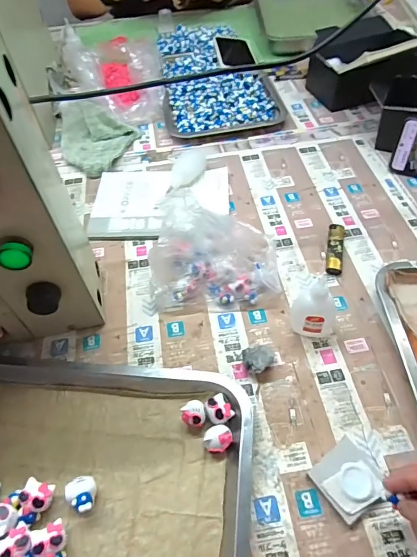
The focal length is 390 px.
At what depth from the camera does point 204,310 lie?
0.45 metres

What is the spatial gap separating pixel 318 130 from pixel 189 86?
258 mm

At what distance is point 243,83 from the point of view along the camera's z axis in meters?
0.70

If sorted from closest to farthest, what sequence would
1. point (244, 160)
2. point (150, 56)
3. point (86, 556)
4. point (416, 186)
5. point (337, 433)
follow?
point (86, 556) < point (337, 433) < point (416, 186) < point (244, 160) < point (150, 56)

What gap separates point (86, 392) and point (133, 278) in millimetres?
152

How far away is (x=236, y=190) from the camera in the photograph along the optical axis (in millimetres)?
577

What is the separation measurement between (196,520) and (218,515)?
0.02 m

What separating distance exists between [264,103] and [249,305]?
0.41m

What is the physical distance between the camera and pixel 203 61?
769 millimetres

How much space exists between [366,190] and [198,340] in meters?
0.34

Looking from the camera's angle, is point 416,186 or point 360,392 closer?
point 360,392

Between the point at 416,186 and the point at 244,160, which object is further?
the point at 244,160

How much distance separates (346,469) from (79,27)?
1046mm

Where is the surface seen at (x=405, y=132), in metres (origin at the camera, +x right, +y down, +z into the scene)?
(0.284, -0.211, 0.556)

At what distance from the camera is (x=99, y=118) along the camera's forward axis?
654mm

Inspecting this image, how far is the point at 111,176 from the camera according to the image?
1.973ft

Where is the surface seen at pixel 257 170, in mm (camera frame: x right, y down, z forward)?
(77, -168, 603)

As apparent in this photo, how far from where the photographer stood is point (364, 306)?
45.1cm

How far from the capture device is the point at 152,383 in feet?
1.27

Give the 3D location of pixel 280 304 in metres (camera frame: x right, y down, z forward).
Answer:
(0.085, 0.030, 0.456)

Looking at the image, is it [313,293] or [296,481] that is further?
[313,293]

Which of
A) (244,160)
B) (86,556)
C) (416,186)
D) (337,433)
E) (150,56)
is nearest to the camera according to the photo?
(86,556)

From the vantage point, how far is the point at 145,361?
41.5cm
